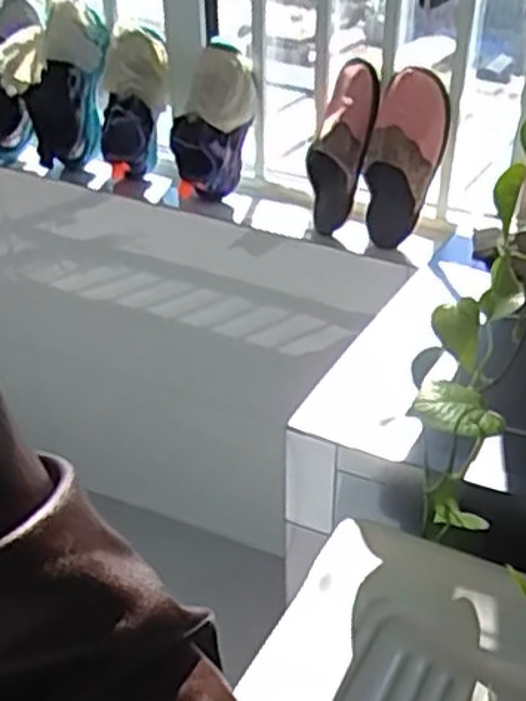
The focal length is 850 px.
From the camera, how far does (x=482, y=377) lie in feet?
2.086

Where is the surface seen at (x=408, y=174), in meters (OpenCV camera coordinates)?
(0.221, -0.256, 1.316)

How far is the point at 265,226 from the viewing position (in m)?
1.471

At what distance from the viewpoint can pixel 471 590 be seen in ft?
2.220

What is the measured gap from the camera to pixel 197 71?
149.9cm

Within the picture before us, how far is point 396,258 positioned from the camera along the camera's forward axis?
1.410m

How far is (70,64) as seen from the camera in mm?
1558

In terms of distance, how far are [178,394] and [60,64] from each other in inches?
54.28

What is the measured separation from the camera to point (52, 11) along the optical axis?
1572 mm

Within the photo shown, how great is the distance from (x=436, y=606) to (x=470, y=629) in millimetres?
34

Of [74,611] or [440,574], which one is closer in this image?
[74,611]

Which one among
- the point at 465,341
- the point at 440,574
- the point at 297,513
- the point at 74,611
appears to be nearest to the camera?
the point at 74,611

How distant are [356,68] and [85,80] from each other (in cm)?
47.1

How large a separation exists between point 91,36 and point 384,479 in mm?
1087

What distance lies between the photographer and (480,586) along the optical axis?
2.219 feet

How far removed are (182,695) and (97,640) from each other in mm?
49

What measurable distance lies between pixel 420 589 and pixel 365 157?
2.640 ft

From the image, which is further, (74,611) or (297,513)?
(297,513)

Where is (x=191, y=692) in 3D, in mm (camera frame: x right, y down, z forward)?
(-30, 140, 338)

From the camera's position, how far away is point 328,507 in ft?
2.626

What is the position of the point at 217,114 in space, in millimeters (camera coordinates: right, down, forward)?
(-64, -362, 1458)

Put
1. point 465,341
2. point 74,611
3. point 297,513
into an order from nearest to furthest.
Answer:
point 74,611
point 465,341
point 297,513
